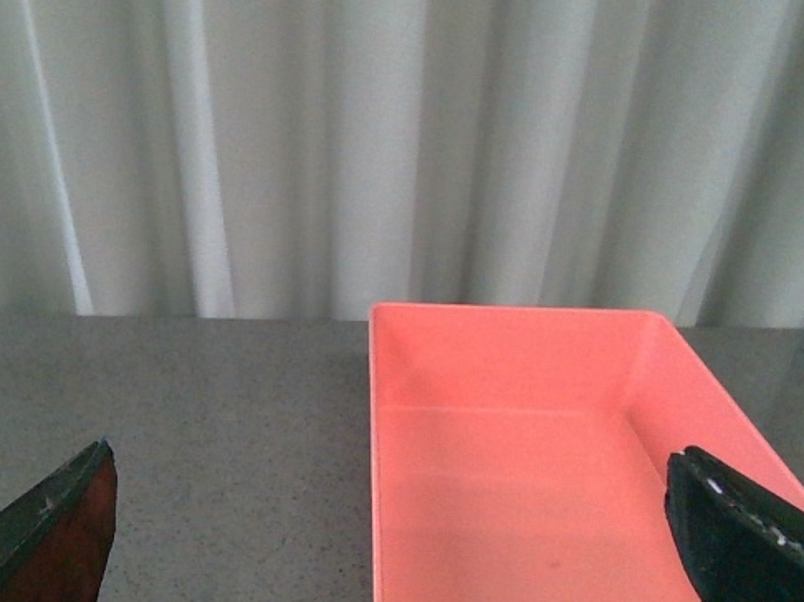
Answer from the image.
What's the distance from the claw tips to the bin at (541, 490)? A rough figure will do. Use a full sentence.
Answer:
The bin at (541, 490) lies roughly 44cm from the fingertips.
